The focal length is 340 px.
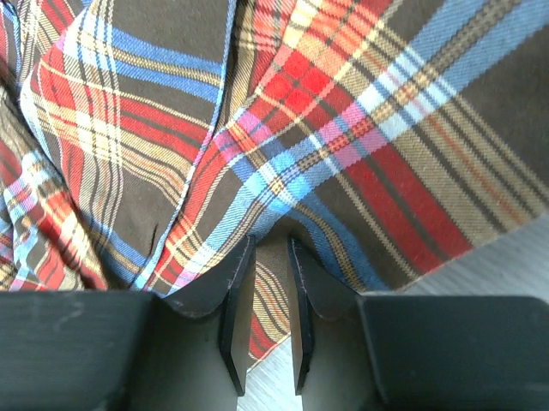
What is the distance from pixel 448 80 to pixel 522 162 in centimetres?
3.2

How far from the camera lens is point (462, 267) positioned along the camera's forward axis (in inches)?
4.67

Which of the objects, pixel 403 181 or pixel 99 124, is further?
pixel 99 124

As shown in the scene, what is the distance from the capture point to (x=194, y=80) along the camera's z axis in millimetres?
135

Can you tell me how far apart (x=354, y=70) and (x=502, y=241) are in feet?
0.244

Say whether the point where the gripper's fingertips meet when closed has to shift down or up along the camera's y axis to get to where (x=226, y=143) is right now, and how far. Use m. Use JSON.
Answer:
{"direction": "up", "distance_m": 0.044}

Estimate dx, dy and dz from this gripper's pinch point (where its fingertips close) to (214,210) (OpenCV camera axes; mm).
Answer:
(-25, -16, 1)

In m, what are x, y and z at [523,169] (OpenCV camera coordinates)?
(0.073, -0.011, 0.098)

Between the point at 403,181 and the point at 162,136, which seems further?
the point at 162,136

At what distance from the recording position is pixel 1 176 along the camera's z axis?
0.217 meters

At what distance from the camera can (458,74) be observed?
0.317 feet

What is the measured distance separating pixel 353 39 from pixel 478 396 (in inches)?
4.12

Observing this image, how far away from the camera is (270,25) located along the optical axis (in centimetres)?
12.0

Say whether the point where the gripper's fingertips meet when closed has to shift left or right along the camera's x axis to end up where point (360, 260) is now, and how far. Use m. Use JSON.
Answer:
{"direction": "right", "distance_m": 0.035}

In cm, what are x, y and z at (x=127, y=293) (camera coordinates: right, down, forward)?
(-1.6, 0.9, 3.5)

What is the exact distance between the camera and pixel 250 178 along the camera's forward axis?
13.4 cm

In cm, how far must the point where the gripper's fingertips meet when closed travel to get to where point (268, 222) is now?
1.7

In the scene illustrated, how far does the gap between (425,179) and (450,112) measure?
2.2 centimetres

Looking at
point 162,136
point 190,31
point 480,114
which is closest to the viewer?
point 480,114

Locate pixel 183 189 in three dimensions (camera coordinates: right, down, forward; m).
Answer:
(-0.044, -0.007, 0.161)

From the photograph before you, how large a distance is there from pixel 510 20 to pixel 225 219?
11.7 centimetres

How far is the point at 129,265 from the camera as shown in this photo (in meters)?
0.193

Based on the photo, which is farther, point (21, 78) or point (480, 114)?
point (21, 78)

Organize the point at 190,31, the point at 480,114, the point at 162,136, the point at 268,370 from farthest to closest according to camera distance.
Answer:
the point at 268,370, the point at 162,136, the point at 190,31, the point at 480,114

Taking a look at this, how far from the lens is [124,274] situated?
0.643ft

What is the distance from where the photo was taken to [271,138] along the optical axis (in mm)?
131
